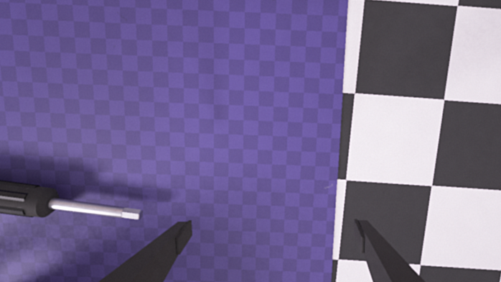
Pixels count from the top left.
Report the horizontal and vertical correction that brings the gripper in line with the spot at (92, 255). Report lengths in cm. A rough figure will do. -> 12 cm left and 5 cm down.
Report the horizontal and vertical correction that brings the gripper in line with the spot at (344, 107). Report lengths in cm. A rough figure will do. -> 4 cm right and 5 cm up.
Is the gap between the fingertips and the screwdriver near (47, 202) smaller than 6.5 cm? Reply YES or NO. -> NO.
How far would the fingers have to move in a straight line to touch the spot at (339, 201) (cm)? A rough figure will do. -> ~7 cm.
